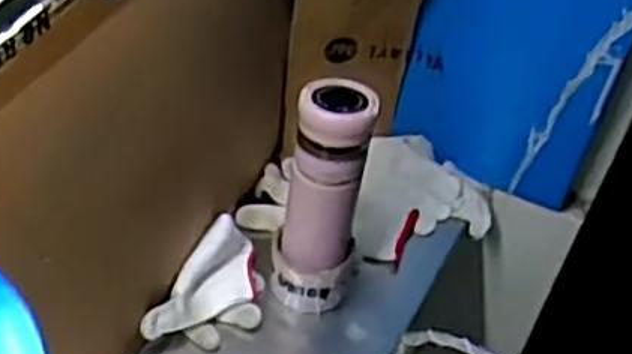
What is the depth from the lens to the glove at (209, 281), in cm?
89.8
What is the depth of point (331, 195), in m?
0.822
